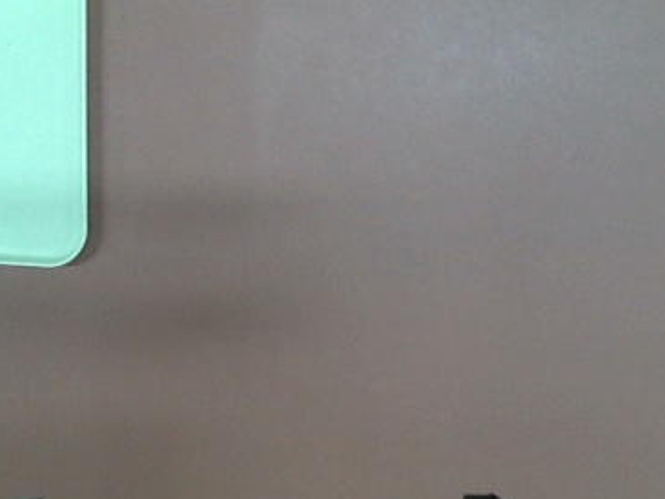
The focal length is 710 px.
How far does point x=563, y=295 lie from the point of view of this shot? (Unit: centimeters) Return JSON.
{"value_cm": 61.6}
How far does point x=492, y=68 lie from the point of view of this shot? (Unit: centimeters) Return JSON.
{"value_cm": 58.0}
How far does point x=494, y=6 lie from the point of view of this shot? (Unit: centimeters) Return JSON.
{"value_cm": 57.0}
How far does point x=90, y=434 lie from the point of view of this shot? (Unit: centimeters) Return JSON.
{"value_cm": 64.4}
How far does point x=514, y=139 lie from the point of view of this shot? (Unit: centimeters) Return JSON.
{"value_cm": 59.1}
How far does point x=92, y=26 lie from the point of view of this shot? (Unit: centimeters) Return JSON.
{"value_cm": 57.4}
